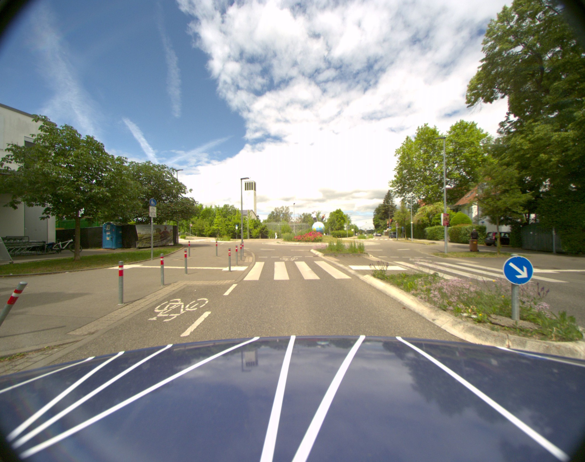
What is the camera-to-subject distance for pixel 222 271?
866 cm

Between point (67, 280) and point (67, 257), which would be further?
point (67, 257)

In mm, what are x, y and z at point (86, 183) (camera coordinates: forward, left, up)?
(9806, 9889, 2380)

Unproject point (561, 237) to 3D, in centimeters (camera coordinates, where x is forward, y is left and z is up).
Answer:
(1269, -1657, -27)

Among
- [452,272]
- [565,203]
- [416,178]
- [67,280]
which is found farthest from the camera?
[416,178]

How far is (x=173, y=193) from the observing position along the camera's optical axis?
17936mm

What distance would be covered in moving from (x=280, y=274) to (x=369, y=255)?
26.7 feet

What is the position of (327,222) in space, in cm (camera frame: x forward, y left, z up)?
(5827, -969, 303)

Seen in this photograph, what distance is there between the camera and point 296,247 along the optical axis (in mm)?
20847

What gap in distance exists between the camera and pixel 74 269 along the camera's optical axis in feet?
29.1

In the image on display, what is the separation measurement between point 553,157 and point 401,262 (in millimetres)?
10898

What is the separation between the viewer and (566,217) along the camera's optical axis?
1210cm

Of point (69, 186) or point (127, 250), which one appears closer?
point (69, 186)

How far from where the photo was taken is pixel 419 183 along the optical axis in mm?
40976

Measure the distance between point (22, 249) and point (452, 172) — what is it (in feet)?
175

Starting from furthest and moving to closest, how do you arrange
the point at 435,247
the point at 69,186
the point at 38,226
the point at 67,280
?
1. the point at 435,247
2. the point at 38,226
3. the point at 69,186
4. the point at 67,280

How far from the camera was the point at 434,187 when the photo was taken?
3937 centimetres

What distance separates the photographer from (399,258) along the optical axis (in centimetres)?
1279

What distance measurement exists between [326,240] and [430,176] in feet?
88.2

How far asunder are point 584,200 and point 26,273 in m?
27.6

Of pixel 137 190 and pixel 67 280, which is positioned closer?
pixel 67 280

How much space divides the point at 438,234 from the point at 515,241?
16647mm

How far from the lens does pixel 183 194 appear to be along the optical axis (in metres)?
20.6
